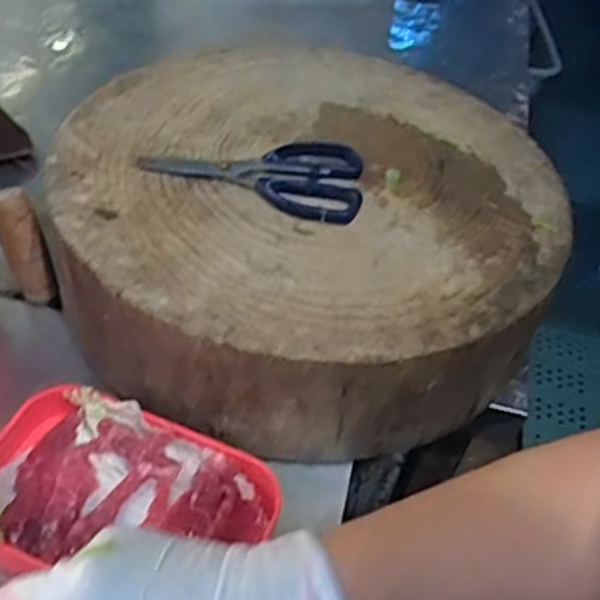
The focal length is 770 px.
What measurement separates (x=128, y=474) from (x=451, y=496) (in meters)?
0.252

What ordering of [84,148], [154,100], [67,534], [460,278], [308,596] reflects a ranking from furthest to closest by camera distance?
[154,100] → [84,148] → [460,278] → [67,534] → [308,596]

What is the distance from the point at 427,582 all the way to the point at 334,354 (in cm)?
17.7

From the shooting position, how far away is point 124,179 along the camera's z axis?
58.6cm

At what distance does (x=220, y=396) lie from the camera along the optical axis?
1.692 ft

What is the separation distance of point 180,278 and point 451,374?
19.3 centimetres

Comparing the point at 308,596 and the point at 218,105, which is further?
the point at 218,105

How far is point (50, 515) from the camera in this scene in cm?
48.4

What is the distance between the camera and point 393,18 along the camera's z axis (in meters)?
1.118

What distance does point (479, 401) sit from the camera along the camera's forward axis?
0.579m

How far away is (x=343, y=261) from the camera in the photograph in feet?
1.792

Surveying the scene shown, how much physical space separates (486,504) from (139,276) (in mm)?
283

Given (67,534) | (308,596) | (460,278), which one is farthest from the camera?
(460,278)

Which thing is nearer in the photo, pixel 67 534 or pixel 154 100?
pixel 67 534

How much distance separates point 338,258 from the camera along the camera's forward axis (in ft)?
1.800

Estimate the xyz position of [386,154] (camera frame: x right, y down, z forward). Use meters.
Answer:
(0.073, -0.122, 0.652)

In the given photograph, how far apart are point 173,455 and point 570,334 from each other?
143.0cm

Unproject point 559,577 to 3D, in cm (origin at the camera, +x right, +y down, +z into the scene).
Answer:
(10.6, 11.3, 31.5)

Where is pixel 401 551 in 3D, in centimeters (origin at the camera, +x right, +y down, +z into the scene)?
(4.4, 10.9, 33.5)

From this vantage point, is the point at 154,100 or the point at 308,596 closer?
the point at 308,596

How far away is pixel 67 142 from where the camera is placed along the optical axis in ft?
2.008

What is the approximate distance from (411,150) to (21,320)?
1.159 feet

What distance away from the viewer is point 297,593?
0.970ft
